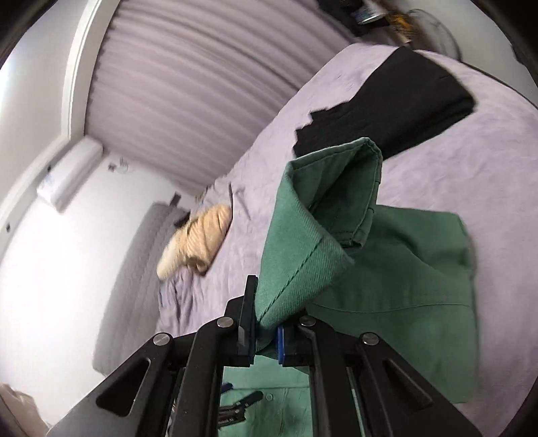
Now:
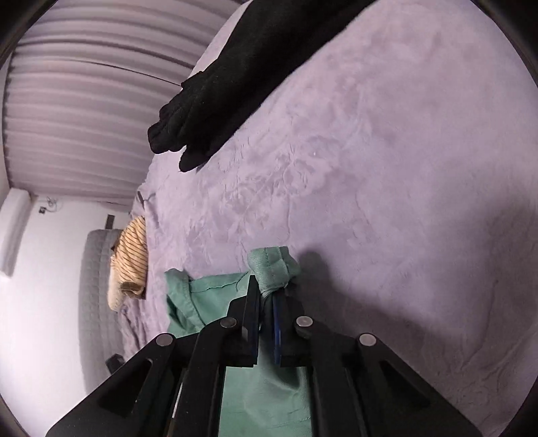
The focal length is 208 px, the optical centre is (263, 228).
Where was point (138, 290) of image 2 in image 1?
[202, 267]
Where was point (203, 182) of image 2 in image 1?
hidden
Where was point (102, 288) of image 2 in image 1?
[153, 255]
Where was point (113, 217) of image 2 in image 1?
[179, 196]
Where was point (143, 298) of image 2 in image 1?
[202, 275]
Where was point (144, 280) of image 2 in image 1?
[210, 260]
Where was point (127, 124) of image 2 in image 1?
[221, 116]
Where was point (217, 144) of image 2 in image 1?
hidden
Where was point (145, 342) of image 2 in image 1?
[188, 315]
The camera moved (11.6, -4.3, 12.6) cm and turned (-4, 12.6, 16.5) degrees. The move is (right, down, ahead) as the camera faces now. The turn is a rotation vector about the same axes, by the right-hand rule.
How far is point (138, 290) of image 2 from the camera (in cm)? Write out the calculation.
Same point in image 1: (202, 267)
Lens distortion: too large to triangulate
Depth by eye ≈ 77.4 cm
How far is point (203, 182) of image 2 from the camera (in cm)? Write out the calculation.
Same point in image 1: hidden, so can't triangulate
Depth by eye ≈ 30.3 cm
